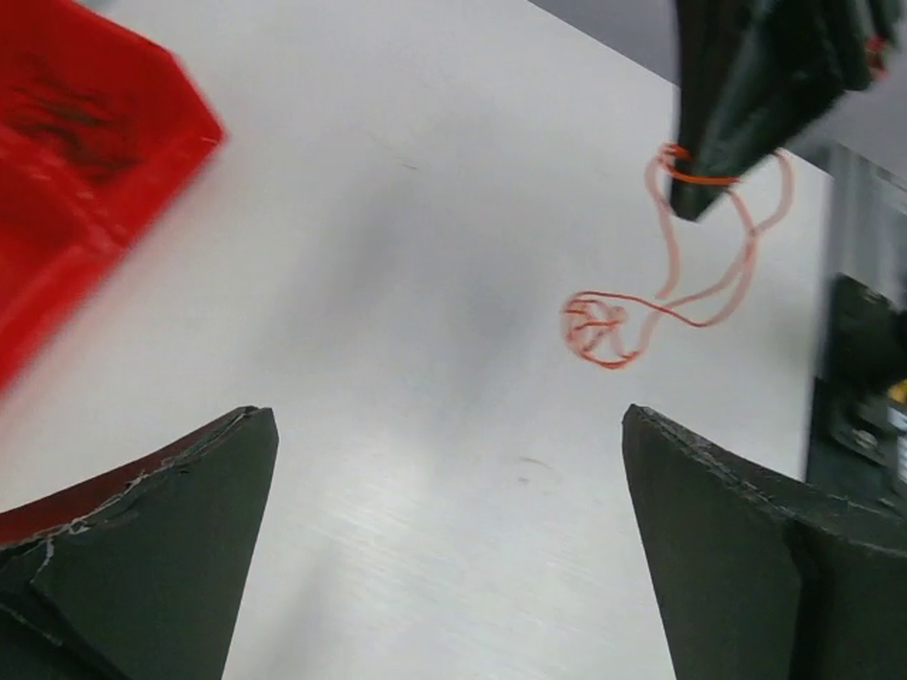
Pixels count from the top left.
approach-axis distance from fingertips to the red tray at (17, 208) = 23 cm
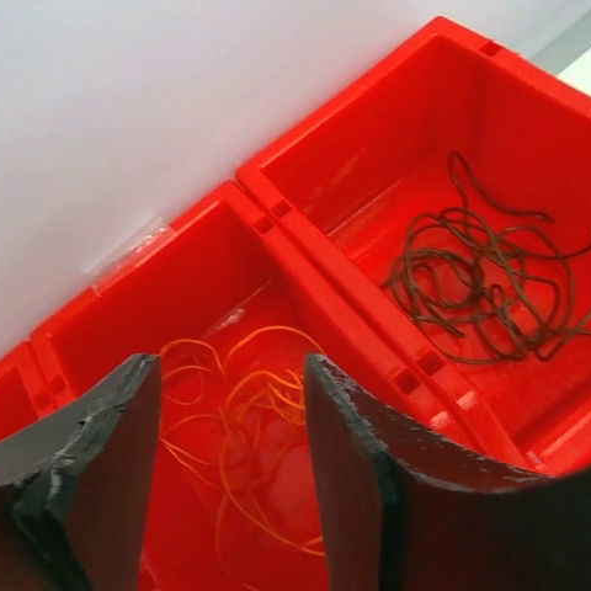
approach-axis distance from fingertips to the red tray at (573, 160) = 10 cm
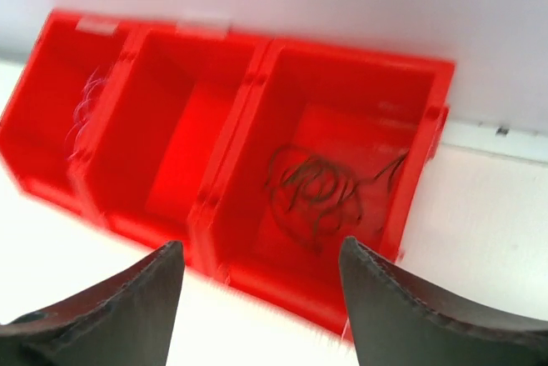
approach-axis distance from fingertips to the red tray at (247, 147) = 10 cm
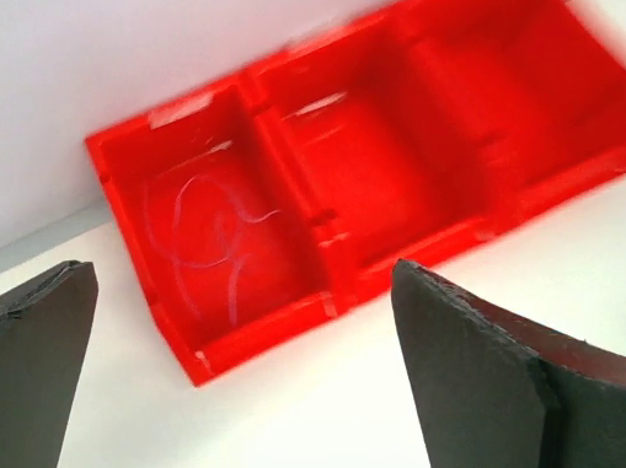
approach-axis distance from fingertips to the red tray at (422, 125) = 22 cm
